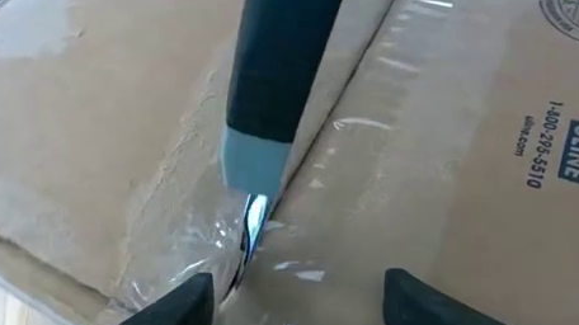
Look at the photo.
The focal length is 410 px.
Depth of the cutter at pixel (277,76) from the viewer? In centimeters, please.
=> 7.6 centimeters
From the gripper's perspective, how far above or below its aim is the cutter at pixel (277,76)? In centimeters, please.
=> 5.4 centimeters up
